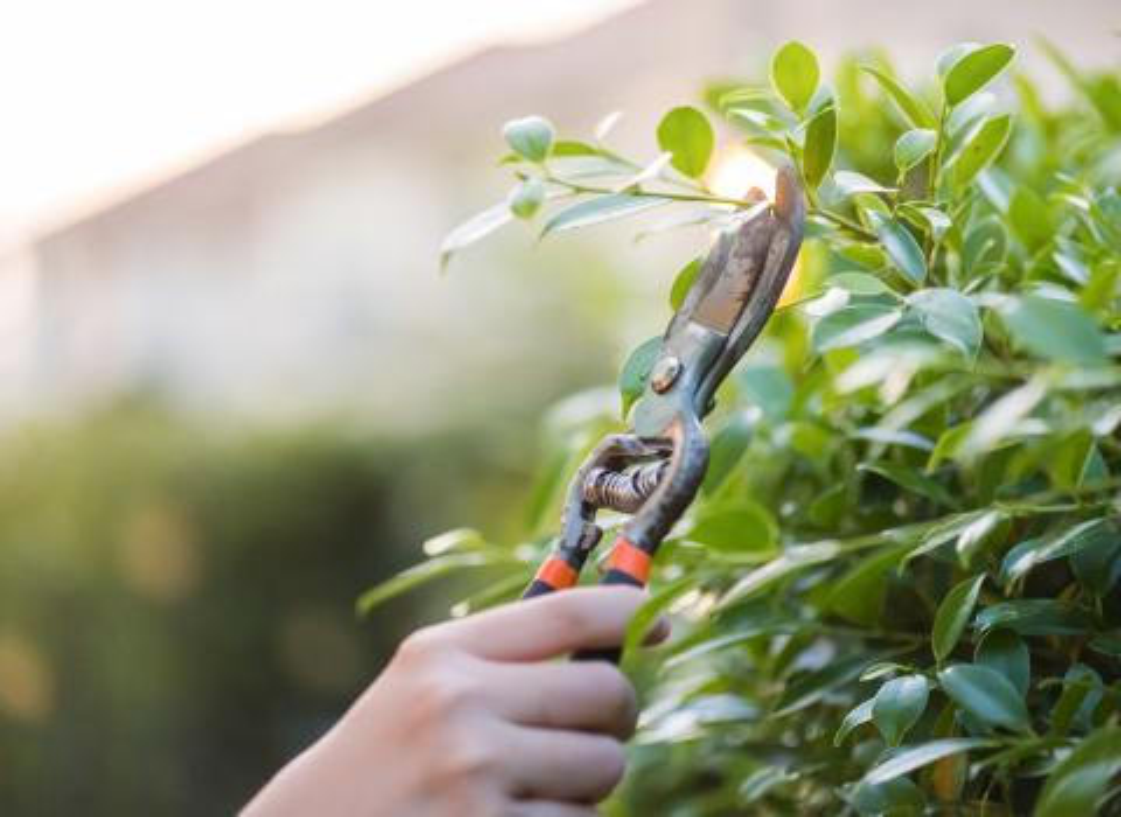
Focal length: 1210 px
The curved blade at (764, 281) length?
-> 2 inches
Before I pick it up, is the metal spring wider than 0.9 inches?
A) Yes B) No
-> B)
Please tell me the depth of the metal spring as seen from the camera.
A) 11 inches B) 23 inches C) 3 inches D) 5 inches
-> A)
